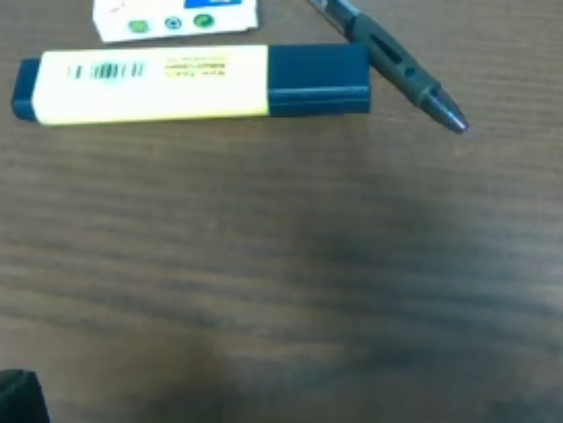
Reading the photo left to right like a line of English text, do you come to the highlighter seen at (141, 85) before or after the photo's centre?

Before.

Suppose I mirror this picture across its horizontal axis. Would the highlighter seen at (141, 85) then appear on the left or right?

Left.

